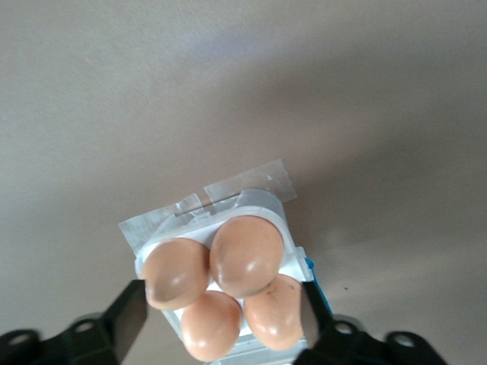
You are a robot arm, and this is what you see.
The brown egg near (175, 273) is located 3.1 cm from the end effector's fingertips.
